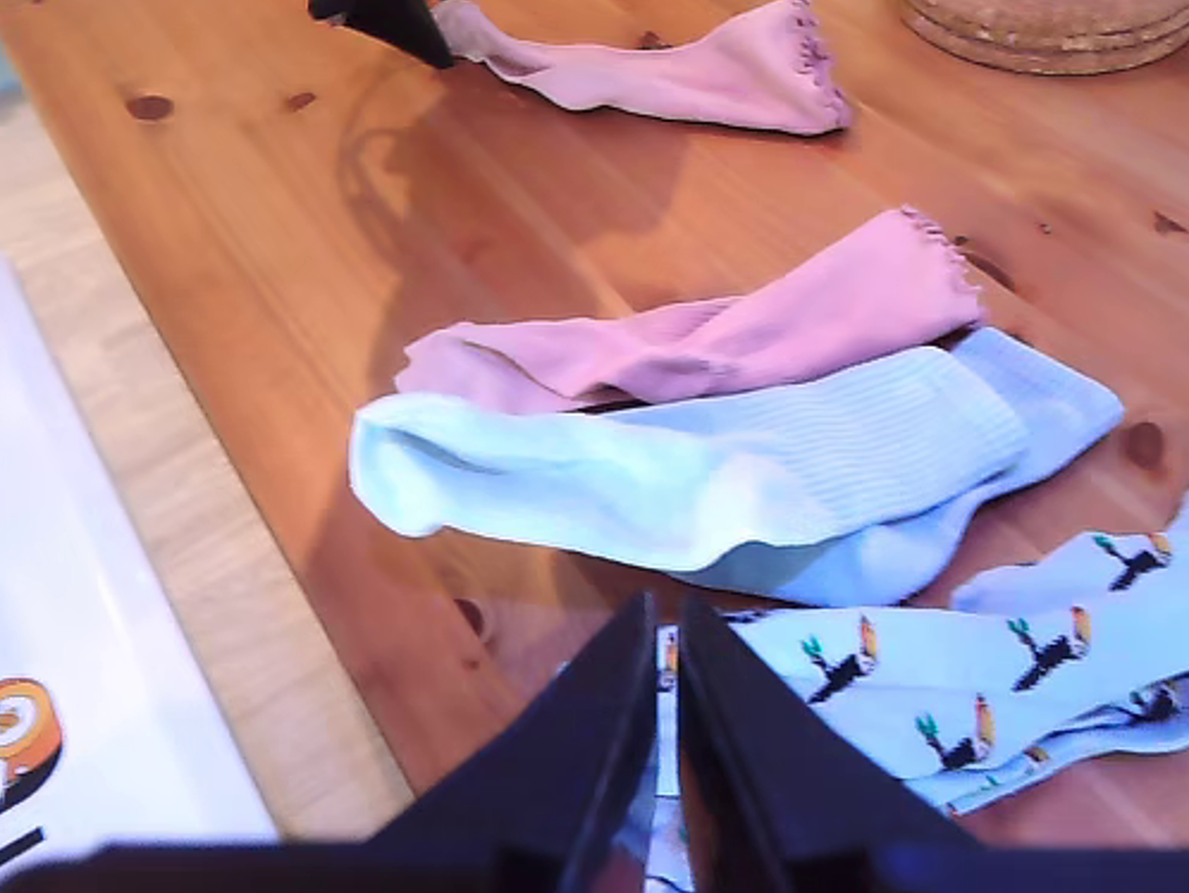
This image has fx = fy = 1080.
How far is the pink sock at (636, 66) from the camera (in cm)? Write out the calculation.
True span: about 18.8 cm
Edge pixels: (491, 68), (830, 64)
Span in pixels = sqrt((830 - 491)^2 + (68 - 64)^2) = 339 px
Distance = focal length * true span / span in pixels = 1080 * 18.8 / 339 = 59.9 cm
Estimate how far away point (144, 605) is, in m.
0.379
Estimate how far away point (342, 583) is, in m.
0.398
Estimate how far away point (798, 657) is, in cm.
33.3
